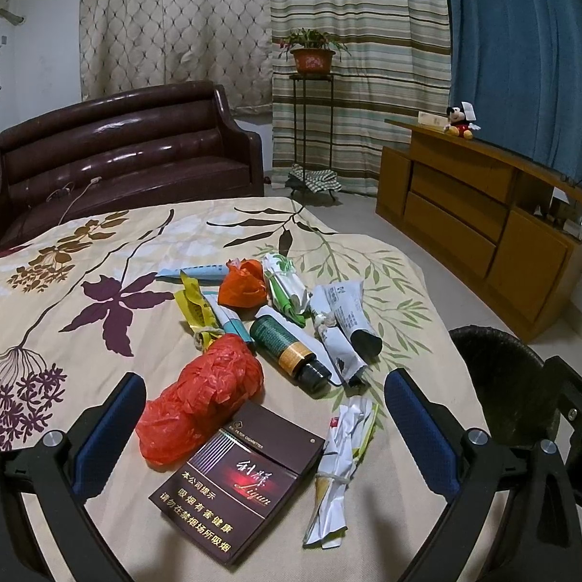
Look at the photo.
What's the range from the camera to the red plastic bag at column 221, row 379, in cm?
16.2 centimeters
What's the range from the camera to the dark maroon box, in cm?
12.7 centimeters
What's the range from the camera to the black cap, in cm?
19.2 centimeters
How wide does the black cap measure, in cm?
2.2 centimeters
